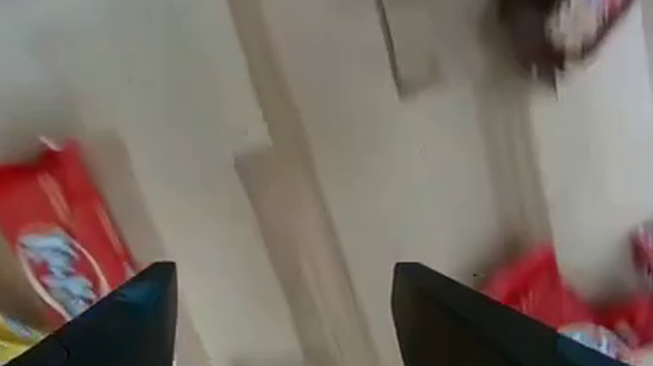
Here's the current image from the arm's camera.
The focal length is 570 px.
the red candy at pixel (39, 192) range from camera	17 centimetres
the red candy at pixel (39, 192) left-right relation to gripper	Left
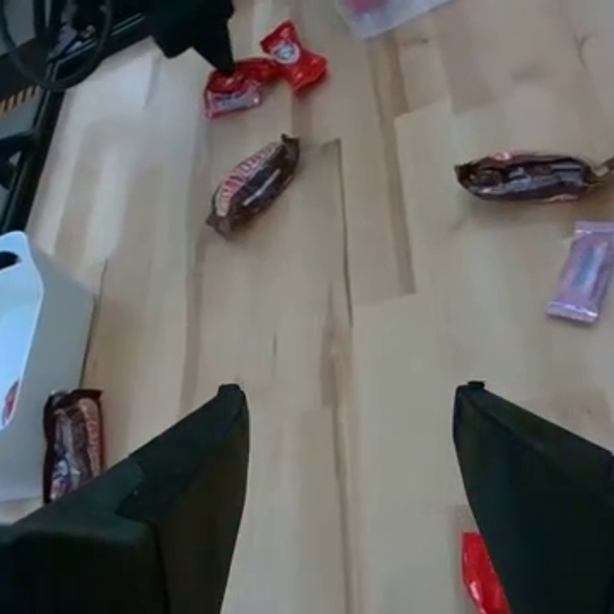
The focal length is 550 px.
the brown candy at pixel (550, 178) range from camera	32 centimetres
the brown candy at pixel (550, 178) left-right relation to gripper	Right
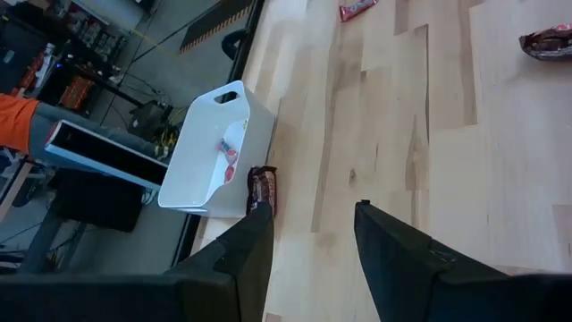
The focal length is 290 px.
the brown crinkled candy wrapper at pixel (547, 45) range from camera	24 centimetres
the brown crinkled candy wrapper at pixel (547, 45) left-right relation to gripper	Right
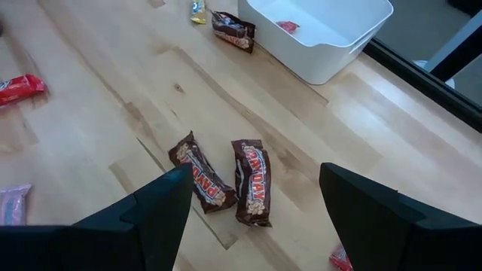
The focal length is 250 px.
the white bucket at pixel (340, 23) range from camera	39 centimetres
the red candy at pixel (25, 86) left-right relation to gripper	Left
